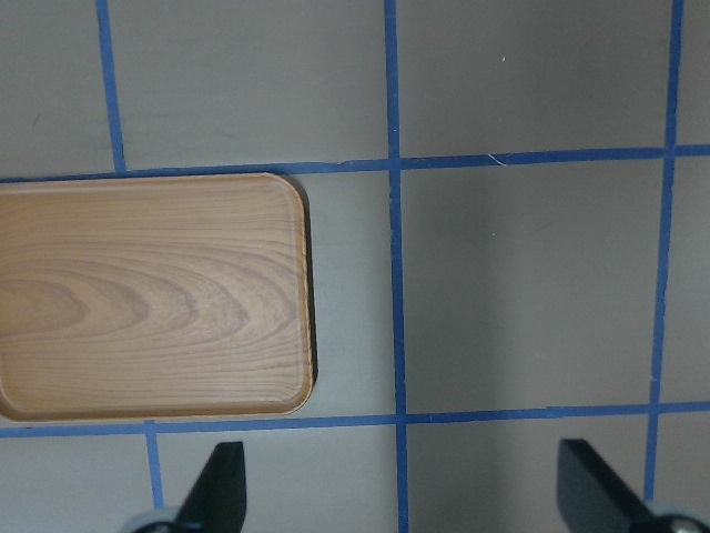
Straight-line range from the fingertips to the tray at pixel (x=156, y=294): 14.7 in.
